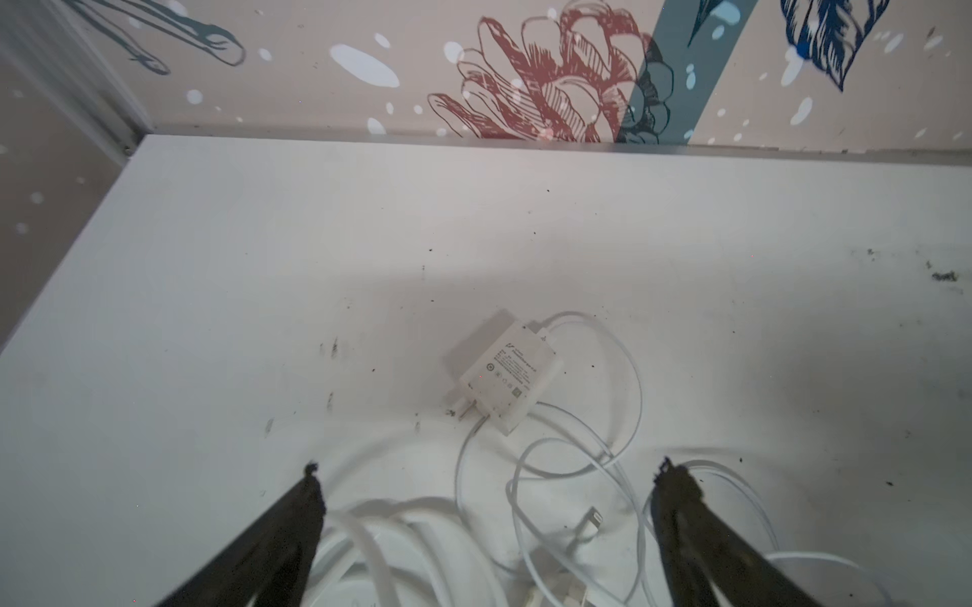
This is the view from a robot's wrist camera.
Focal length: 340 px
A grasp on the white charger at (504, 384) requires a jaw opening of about 44 mm.
